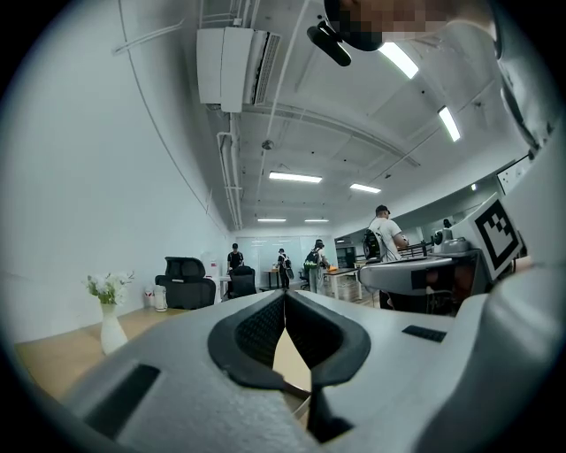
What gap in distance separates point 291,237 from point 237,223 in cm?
226.8

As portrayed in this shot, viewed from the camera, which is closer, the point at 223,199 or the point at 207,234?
the point at 207,234

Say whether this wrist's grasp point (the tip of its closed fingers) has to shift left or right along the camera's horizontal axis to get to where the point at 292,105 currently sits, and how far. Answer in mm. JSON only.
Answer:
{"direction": "right", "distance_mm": 147}

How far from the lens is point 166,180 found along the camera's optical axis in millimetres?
1034

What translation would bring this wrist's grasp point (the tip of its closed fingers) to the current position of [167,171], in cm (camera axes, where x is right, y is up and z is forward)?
(-114.8, 58.1, 91.4)

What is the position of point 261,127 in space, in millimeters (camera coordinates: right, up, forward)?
(-432, 1956, 2333)

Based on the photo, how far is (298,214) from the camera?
5862 mm

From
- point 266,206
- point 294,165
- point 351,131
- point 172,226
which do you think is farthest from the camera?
point 266,206

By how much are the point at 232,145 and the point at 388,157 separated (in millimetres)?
4131

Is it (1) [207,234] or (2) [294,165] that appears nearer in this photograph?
(1) [207,234]

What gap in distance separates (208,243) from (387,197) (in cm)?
604.0

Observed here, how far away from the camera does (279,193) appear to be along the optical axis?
5054 millimetres

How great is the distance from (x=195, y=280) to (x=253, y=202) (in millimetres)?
4937

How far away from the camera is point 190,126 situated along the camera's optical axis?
132.8cm

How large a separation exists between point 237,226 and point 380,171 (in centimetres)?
555.3

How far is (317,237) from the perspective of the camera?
5813mm

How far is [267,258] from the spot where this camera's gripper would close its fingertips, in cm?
529.6

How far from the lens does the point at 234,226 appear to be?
5211mm

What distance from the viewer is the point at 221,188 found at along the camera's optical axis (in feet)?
12.461

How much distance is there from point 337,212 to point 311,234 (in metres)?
1.759

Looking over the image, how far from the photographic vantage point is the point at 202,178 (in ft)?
7.046

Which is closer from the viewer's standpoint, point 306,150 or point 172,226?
point 172,226

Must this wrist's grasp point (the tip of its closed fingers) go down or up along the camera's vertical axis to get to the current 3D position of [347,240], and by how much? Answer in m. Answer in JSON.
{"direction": "down", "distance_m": 0.677}

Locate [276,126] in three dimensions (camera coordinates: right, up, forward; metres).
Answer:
(-0.127, 1.964, 2.331)

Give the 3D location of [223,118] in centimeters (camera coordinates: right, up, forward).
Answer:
(-80.2, 143.9, 142.9)

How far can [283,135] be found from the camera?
2580mm

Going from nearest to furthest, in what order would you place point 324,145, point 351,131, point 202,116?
point 202,116 < point 351,131 < point 324,145
